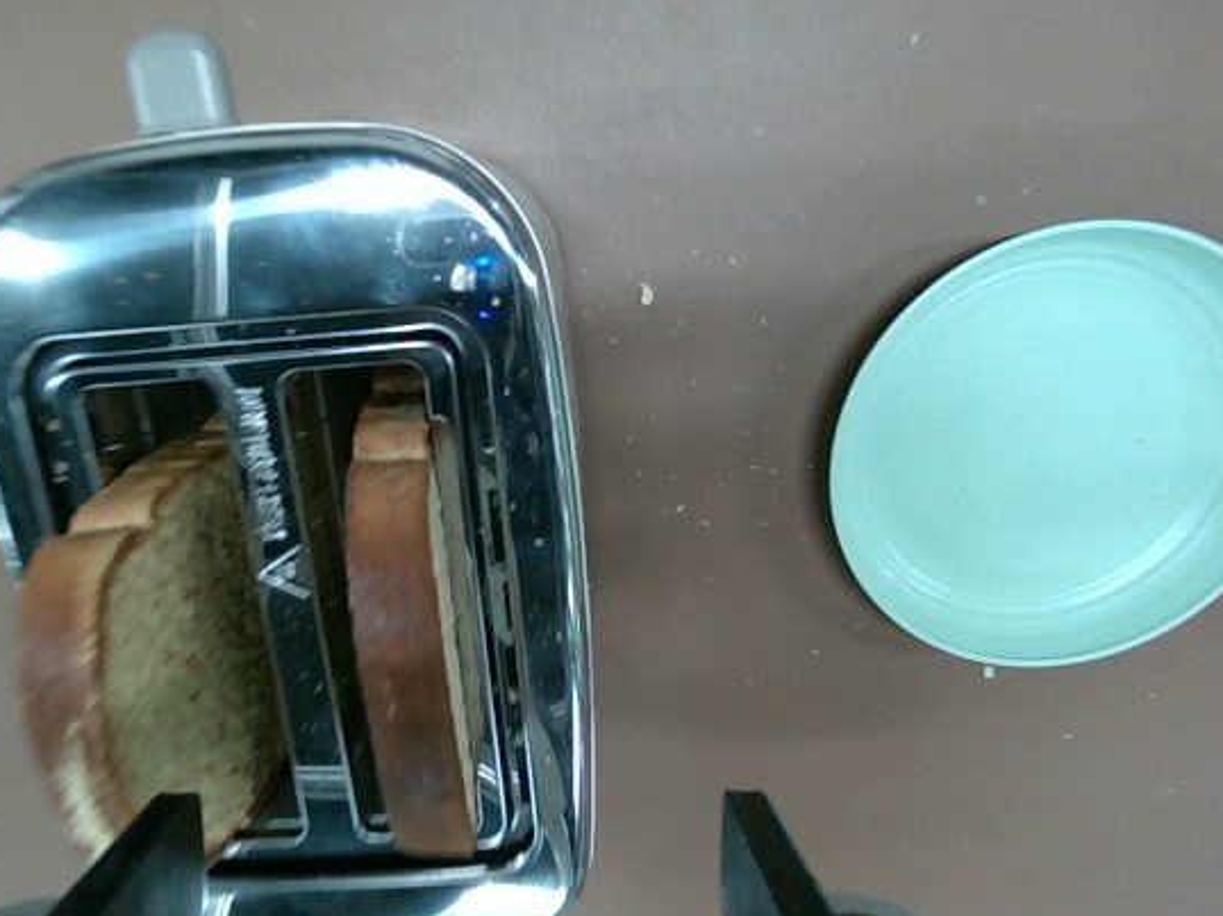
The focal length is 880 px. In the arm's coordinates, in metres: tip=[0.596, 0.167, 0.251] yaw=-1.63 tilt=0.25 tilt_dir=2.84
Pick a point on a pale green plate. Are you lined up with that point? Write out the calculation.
Pale green plate: pixel (1049, 439)
Where the gripper would land: (497, 625)
Gap right in the picture ≈ 0.231 m
Gap up in the picture ≈ -0.003 m
Picture right, in the arm's axes = (cos(yaw), sin(yaw)) = (cos(-1.63), sin(-1.63)) = (-0.059, -0.998)
Picture up, in the arm's axes = (-sin(yaw), cos(yaw)) = (0.998, -0.059)
Move = gap right × picture right + gap up × picture up = 0.231 × (-0.059, -0.998) + (-0.003) × (0.998, -0.059) = (-0.017, -0.230) m
Target = tip + move = (0.596, 0.167) + (-0.017, -0.230) = (0.579, -0.063) m
Length of the move = √((-0.017)² + (-0.230)²) = 0.231 m
Lined up (within 0.02 m)? 0.231 ≥ 0.02, so no
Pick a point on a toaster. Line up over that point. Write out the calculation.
Toaster: pixel (262, 196)
Where the gripper would land: (497, 625)
Gap right in the picture ≈ -0.050 m
Gap up in the picture ≈ 0.108 m
Picture right, in the arm's axes = (cos(yaw), sin(yaw)) = (cos(-1.63), sin(-1.63)) = (-0.059, -0.998)
Picture up, in the arm's axes = (-sin(yaw), cos(yaw)) = (0.998, -0.059)
Move = gap right × picture right + gap up × picture up = -0.050 × (-0.059, -0.998) + 0.108 × (0.998, -0.059) = (0.111, 0.044) m
Target = tip + move = (0.596, 0.167) + (0.111, 0.044) = (0.707, 0.211) m
Length of the move = √(0.111² + 0.044²) = 0.119 m
Already lined up (within 0.02 m)? 0.119 ≥ 0.02, so no
